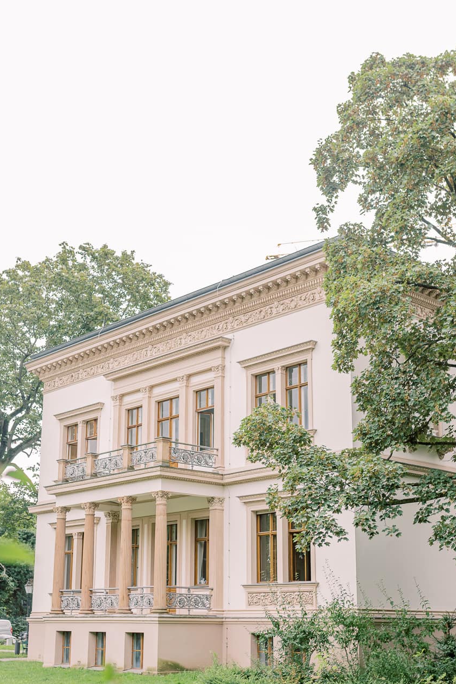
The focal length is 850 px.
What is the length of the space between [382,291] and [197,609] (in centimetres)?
1103

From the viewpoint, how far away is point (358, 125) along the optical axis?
64.9 ft

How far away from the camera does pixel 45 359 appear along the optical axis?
3203 cm

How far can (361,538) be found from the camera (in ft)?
68.3

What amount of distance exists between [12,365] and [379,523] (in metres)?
21.1

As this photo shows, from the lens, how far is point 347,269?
19.2m

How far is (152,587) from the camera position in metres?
23.8

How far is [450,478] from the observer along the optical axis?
685 inches

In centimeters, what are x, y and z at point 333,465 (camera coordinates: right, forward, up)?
(222, 1780, -261)

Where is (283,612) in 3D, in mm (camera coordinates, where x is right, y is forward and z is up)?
(1418, 21496, -6922)

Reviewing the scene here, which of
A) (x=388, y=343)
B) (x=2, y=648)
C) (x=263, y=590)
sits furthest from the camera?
(x=2, y=648)

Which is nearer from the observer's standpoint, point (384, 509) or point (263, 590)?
point (384, 509)

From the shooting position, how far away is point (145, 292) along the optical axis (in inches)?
1588

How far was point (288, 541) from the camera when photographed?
22493mm

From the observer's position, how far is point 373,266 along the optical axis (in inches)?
726

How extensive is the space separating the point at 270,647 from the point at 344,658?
100 inches

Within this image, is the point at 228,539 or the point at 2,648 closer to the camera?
the point at 228,539

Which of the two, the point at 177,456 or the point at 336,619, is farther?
the point at 177,456

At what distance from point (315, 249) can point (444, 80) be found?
5.43 m

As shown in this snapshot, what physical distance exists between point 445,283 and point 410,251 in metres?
1.99

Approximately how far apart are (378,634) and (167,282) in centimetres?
2560

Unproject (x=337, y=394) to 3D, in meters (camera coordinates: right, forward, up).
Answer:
(2.82, 21.95, -1.35)

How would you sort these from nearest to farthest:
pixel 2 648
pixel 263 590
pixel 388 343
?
1. pixel 388 343
2. pixel 263 590
3. pixel 2 648
